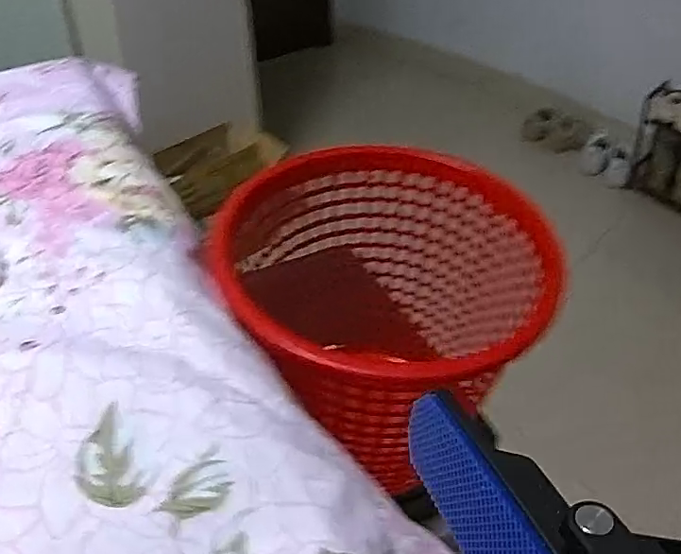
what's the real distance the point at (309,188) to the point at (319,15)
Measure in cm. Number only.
232.8
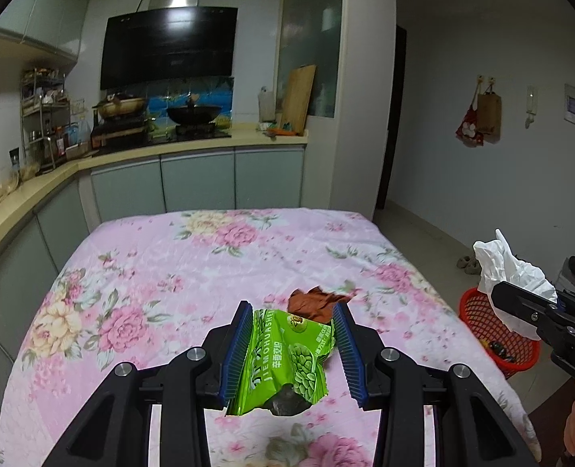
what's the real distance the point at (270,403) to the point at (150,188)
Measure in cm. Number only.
118.9
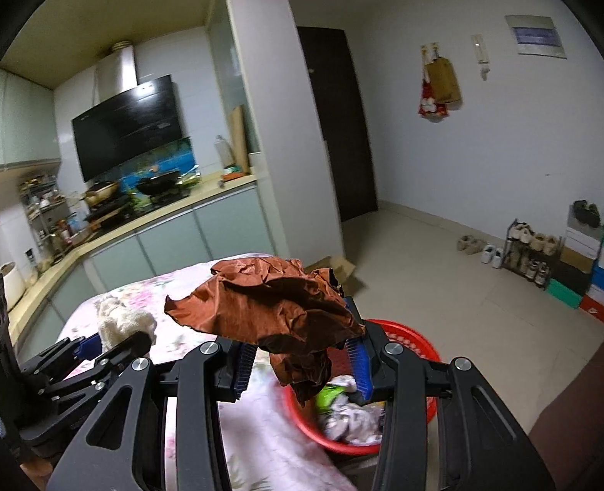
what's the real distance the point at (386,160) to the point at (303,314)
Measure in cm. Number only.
240.7
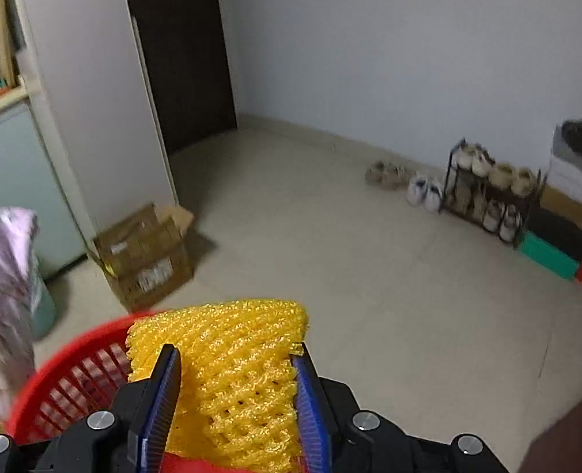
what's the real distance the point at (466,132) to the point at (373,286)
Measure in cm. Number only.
90.3
